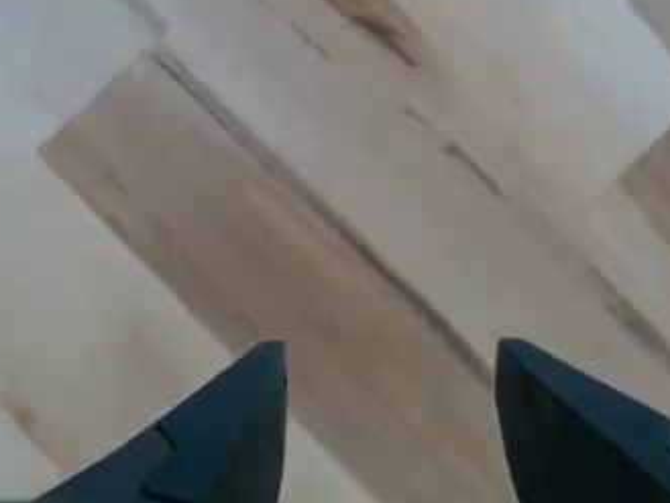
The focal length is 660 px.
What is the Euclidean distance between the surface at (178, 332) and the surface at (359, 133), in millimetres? 68 mm
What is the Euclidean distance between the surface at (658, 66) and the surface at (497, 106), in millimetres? 45 mm
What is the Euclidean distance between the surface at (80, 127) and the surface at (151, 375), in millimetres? 64 mm
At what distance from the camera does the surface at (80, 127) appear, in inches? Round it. 6 in
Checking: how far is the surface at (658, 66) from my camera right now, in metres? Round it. 0.17 m
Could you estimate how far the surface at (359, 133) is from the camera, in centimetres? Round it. 17 cm
